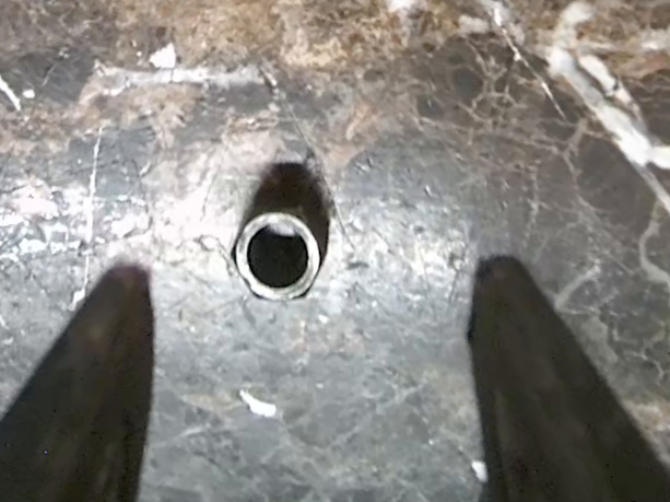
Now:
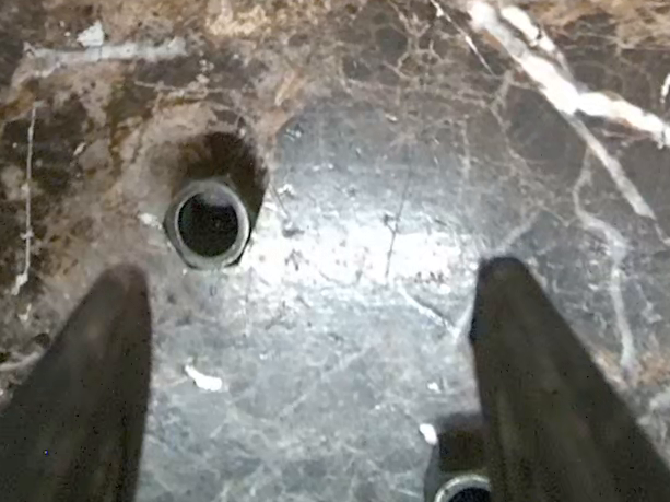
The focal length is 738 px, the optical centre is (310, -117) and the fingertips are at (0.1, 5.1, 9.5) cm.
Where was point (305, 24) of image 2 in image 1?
[381, 59]
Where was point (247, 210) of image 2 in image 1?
[317, 243]
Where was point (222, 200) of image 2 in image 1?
[292, 232]
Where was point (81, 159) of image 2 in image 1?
[146, 179]
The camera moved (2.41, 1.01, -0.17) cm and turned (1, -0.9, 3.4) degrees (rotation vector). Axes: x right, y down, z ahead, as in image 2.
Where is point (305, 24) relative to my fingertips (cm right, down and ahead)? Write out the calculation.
In image 1: (381, 59)
Lens distortion: small
Without the rotation = (381, 59) rotated by (-1, 0.9, -3.4) degrees = (404, 68)
Disparity in x = 404 - 305 = 99 px
Pixels from centre = 404 - 310 = 94 px
Depth = (focal length * move right - pixels from centre * move ahead) / disparity = (738 * 2.41 - 94 * (-0.17)) / 99 = (1778.58 - (-15.98)) / 99 = 1794.56 / 99 = 18.1 cm
Right of the camera: about -0.1 cm
Down from the camera: about 3.2 cm
Offset = (right, down, depth) - fingertips = (-0.1, 3.2, 18.1) - (0.1, 5.1, 9.5) = (-0.2, -1.9, 8.6) cm
Is that point where the fingertips would close? no
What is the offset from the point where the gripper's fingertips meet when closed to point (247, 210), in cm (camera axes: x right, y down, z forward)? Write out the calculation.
In image 1: (317, 243)
Lens distortion: small
Without the rotation = (317, 243) rotated by (-1, 0.9, -3.4) degrees = (351, 258)
Disparity in x = 351 - 247 = 104 px
Pixels from centre = 351 - 310 = 41 px
Depth = (focal length * move right - pixels from centre * move ahead) / disparity = (738 * 2.41 - 41 * (-0.17)) / 104 = (1778.58 - (-6.97)) / 104 = 1785.55 / 104 = 17.2 cm
Right of the camera: about -1.5 cm
Down from the camera: about 7.1 cm
Offset = (right, down, depth) - fingertips = (-1.5, 7.1, 17.2) - (0.1, 5.1, 9.5) = (-1.6, 2.0, 7.7) cm
Is that point where the fingertips would close? no
